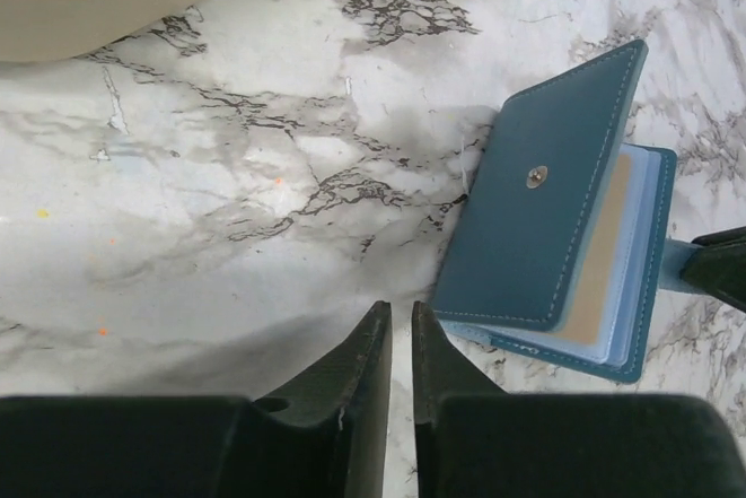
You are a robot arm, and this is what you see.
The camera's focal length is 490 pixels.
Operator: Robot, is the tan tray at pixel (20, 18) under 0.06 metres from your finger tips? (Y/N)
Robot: N.
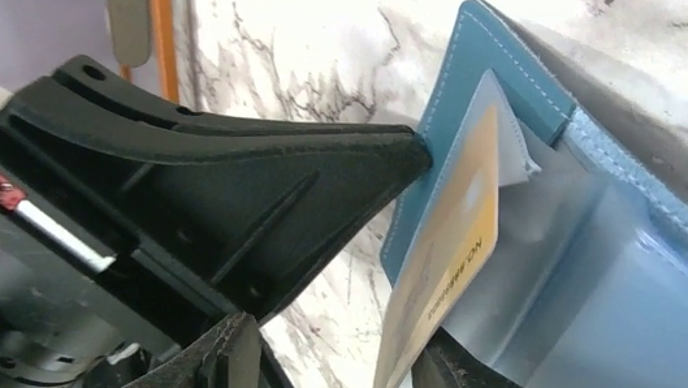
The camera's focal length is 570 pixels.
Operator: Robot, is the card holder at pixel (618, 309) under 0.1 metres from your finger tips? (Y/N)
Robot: Y.
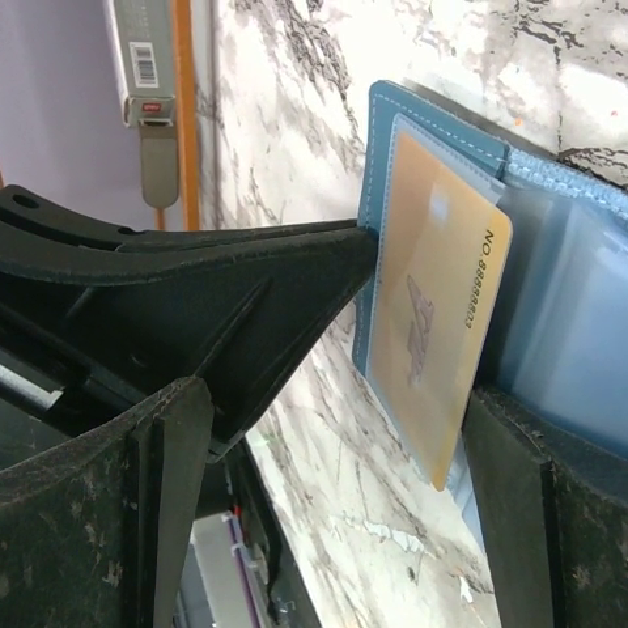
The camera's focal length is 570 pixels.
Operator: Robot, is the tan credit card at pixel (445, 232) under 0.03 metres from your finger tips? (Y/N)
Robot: N.
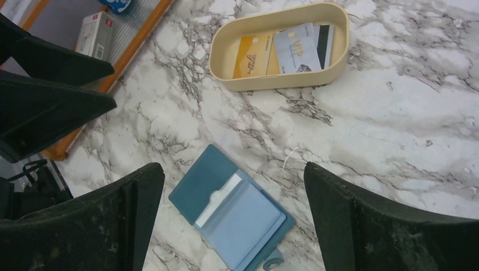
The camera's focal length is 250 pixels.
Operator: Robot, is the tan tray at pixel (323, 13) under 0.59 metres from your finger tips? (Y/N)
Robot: Y.
